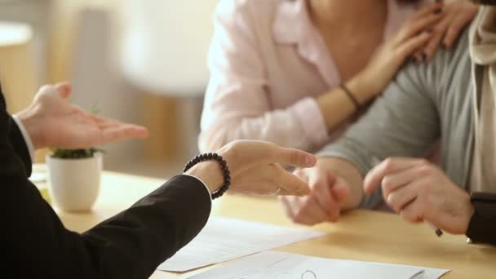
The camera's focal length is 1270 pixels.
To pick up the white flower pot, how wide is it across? 0.10 metres.
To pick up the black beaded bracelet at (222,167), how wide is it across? 0.06 metres.
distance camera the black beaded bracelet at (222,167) 1.74 metres.
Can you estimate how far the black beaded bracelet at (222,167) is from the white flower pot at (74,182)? 0.41 metres.
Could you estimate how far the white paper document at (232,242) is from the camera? 1.89 metres.
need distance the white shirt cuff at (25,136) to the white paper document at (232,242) 0.38 metres.
